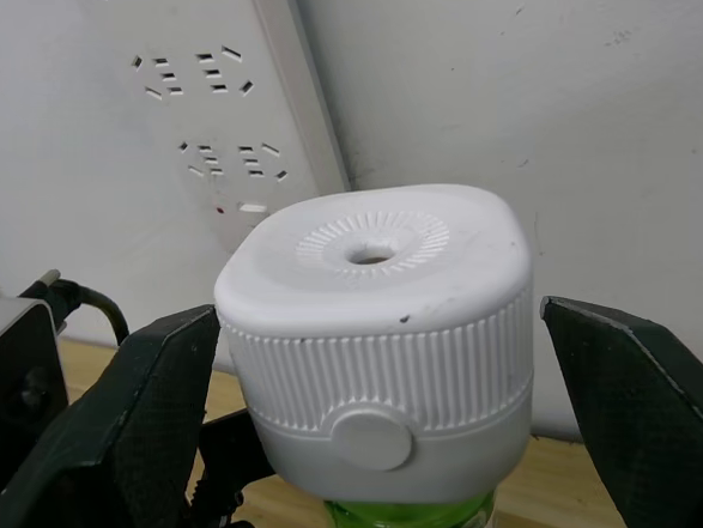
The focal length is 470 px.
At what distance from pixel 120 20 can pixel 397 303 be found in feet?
0.60

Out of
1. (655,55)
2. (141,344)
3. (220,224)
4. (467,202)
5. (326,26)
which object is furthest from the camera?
(220,224)

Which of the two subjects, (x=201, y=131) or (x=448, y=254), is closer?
(x=448, y=254)

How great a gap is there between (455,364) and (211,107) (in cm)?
16.7

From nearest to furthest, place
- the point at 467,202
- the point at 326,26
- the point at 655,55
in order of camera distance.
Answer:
the point at 467,202
the point at 655,55
the point at 326,26

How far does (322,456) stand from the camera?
0.264ft

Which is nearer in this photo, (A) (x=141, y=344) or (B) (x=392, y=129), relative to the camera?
(A) (x=141, y=344)

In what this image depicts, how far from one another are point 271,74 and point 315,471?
143 millimetres

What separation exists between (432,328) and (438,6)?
14.2 centimetres

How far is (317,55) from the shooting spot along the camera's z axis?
19.5 cm

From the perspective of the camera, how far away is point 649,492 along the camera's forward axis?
0.07 m

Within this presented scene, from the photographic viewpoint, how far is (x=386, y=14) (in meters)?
0.17

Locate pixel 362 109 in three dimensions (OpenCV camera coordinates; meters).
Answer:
(0.005, -0.067, 0.204)

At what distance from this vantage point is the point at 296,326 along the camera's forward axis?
7.0 centimetres

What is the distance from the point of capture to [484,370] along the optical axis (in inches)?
2.97

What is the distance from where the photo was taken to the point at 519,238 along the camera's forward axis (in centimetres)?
8.1

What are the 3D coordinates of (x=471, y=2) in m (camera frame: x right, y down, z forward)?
(0.041, -0.090, 0.162)

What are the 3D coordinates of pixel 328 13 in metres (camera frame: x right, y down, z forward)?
(-0.009, -0.098, 0.182)

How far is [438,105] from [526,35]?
0.04 metres

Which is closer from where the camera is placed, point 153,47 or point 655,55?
point 655,55

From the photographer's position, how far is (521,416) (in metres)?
0.09

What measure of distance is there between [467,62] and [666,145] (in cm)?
7.7

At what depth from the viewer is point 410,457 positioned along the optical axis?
7.7 cm
